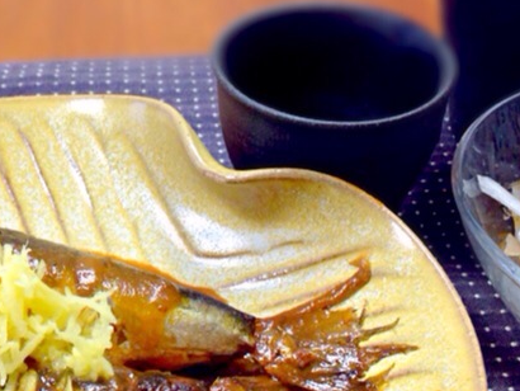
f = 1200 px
the black sake cup width across (centimeters) ... 5.8
less depth (the ginger garnish vs the black sake cup) ... ginger garnish
